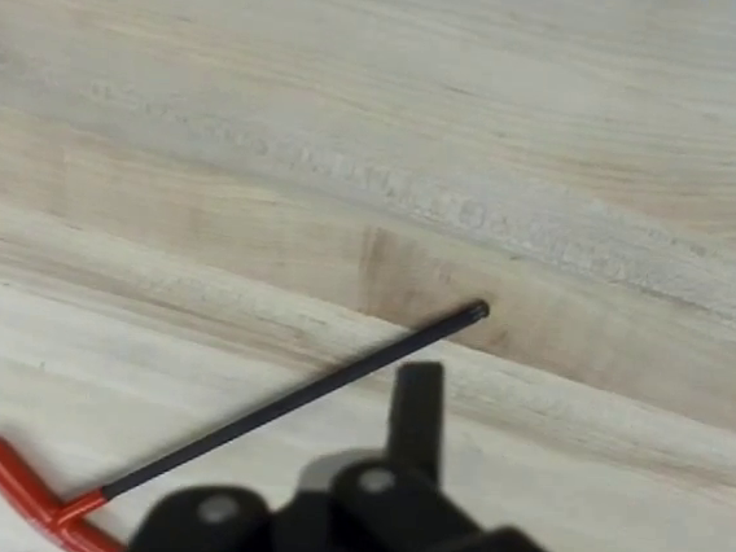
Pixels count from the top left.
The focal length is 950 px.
how much behind the spot at <143, 87> is the spot at <535, 526>
In inches, please. No need to be exact. Return JSON. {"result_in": 3}
Say which is nearer to the lens: the spot at <358, 109> or the spot at <33, 521>. Return JSON. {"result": "spot at <358, 109>"}
Compared with the spot at <259, 292>, is the spot at <430, 417> farther from the camera? Return JSON. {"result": false}
How far away from the viewer does the spot at <233, 138> sit in inches? No need to be exact. Return JSON. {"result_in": 14}
How far do you reckon the spot at <430, 417> is from the spot at <259, 292> in inches? No need to be exact. Return JSON. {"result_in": 10}
distance from the spot at <143, 87> to the spot at <535, 526> in inches? No need to be exact. Return JSON. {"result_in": 10}
I'm wondering how far the spot at <33, 521> is from the spot at <358, 109>. In inches, please. No need to be exact. Return JSON. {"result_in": 11}
